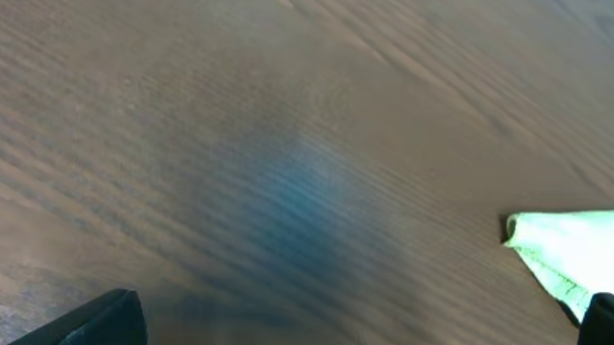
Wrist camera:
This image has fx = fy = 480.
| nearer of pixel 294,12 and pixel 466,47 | Pixel 294,12. |
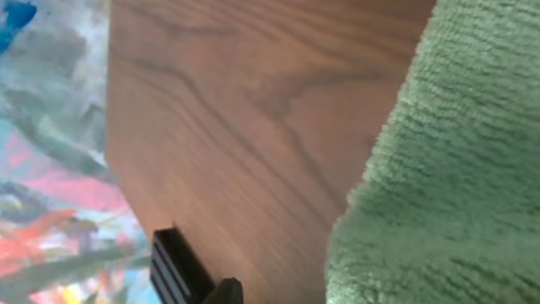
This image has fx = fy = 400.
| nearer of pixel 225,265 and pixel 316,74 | Pixel 316,74. |
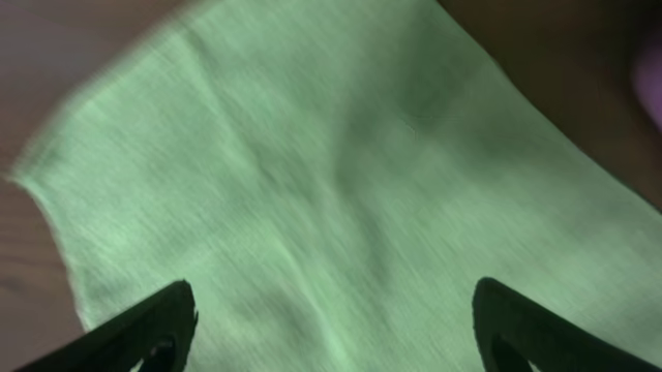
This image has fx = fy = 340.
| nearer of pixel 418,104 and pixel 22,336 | Pixel 418,104. |
